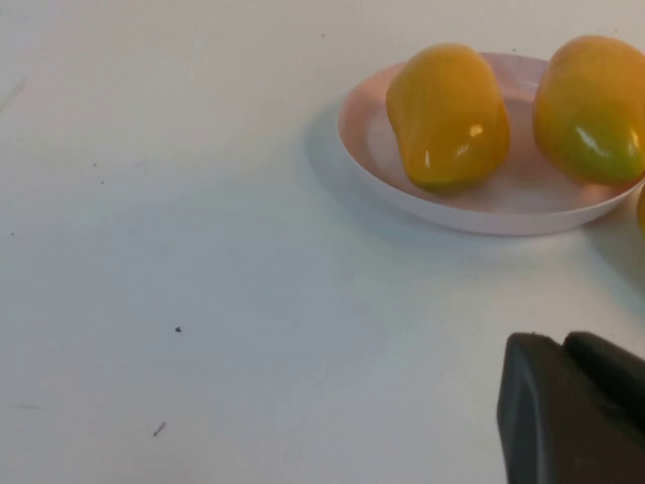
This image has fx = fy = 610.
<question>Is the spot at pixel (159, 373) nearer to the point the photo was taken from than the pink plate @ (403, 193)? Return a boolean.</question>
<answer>true</answer>
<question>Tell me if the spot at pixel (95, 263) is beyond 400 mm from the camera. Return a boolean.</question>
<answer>false</answer>
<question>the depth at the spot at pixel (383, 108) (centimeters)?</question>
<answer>40.5 cm</answer>
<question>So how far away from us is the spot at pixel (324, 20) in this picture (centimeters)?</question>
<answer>53.4 cm</answer>
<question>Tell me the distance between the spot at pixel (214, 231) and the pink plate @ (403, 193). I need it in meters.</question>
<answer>0.105 m</answer>
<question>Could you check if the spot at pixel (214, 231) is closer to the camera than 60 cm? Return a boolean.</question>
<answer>true</answer>
